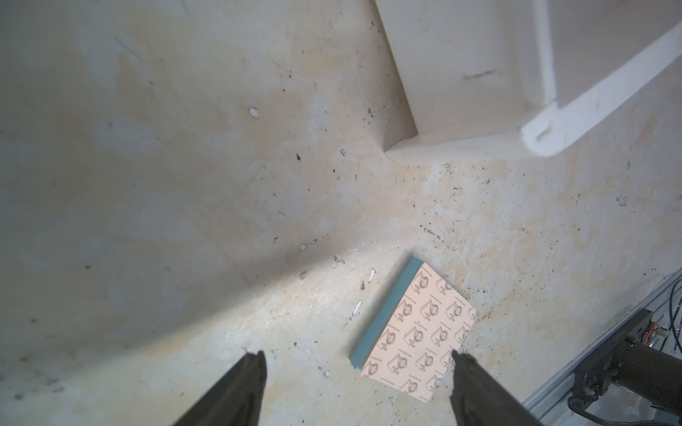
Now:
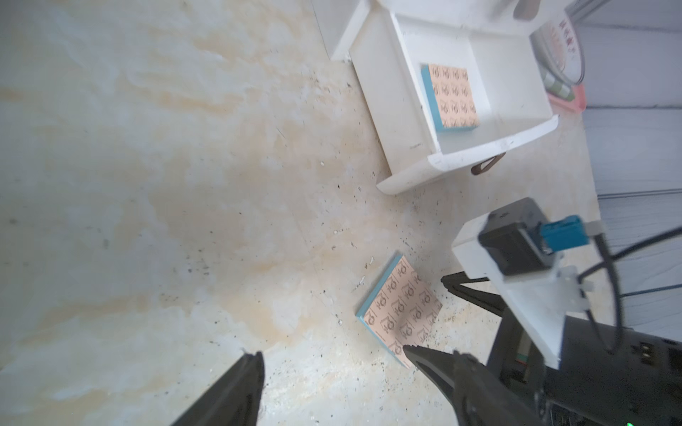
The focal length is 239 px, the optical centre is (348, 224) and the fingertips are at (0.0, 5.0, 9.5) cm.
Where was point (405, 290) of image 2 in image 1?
[425, 310]
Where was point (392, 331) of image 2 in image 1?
[405, 369]
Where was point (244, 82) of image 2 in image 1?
out of view
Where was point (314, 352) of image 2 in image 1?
[292, 421]
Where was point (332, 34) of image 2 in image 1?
out of view
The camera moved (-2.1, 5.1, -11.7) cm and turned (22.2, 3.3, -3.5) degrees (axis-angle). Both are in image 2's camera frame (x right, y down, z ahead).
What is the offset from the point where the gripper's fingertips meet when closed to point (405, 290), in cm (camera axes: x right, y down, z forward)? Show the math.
Match in image 1: (425, 310)
Lens distortion: small
With the camera's turn undone = (425, 310) rotated by (-22.2, -3.3, 3.5) degrees = (418, 442)
Disparity in y = 442 - 290 = 152 px
Pixels from centre = 442 - 224 = 218 px
Depth = (focal length × move down - pixels from centre × move ahead) / disparity = (239 × 5.1 - 218 × (-11.7)) / 152 = (1218.9 - (-2550.6)) / 152 = 3769.5 / 152 = 24.8 cm
Right of the camera ≈ 5.9 cm
Down from the camera ≈ 6.4 cm
Offset = (right, down, depth) - fingertips = (5.9, 6.4, 24.8) - (0.0, 5.0, 9.5) = (5.9, 1.4, 15.3) cm
If I closed now, would that point be between the fingertips? no
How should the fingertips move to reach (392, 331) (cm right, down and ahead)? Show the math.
Match in image 1: (405, 369)
Lens distortion: small
With the camera's turn undone = (405, 369) rotated by (-22.2, -3.3, 3.5) degrees = (396, 547)
Disparity in y = 547 - 331 = 216 px
Pixels from centre = 547 - 224 = 323 px
Depth = (focal length × move down - pixels from centre × move ahead) / disparity = (239 × 5.1 - 323 × (-11.7)) / 216 = (1218.9 - (-3779.1)) / 216 = 4998 / 216 = 23.1 cm
Right of the camera ≈ 4.3 cm
Down from the camera ≈ 9.6 cm
Offset = (right, down, depth) - fingertips = (4.3, 9.6, 23.1) - (0.0, 5.0, 9.5) = (4.3, 4.6, 13.6) cm
If I closed now, would that point be between the fingertips? no
